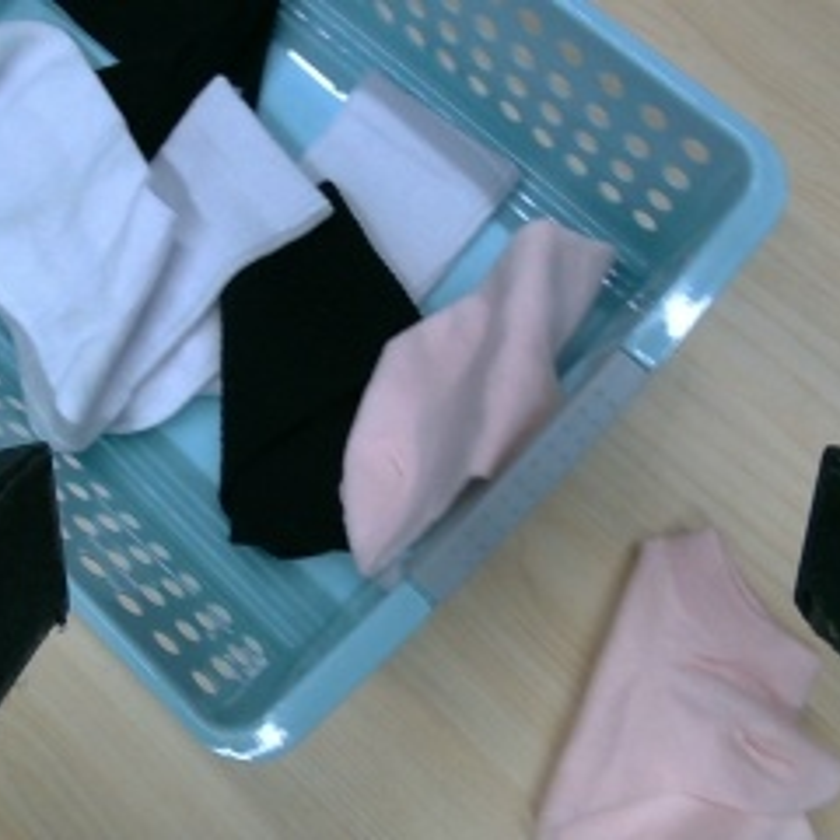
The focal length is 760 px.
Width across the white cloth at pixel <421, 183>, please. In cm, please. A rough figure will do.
Roughly 5 cm.
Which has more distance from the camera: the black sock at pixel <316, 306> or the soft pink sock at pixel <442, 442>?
The black sock, it's more distant.
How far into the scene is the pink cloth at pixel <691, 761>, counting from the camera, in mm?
The depth is 244 mm.
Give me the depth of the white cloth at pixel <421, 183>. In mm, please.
Estimated at 279 mm.
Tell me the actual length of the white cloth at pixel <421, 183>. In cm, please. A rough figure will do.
I'd say 7 cm.
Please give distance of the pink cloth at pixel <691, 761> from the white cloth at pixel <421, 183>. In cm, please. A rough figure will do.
I'd say 22 cm.
